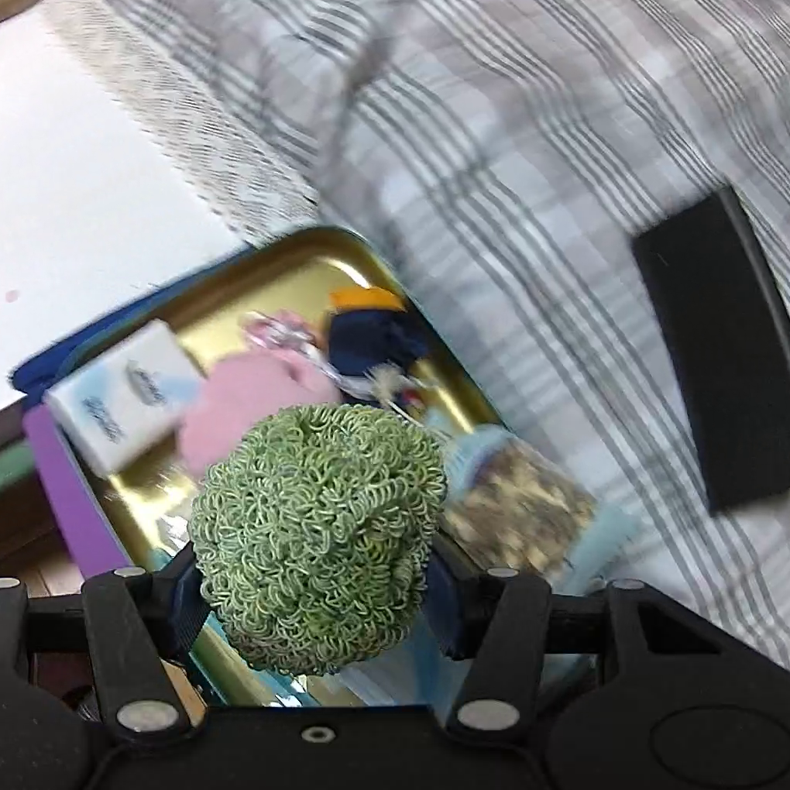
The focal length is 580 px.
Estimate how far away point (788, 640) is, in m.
0.230
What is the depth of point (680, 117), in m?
0.319
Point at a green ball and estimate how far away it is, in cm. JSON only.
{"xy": [313, 530], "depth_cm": 11.1}
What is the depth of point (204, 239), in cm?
36.4
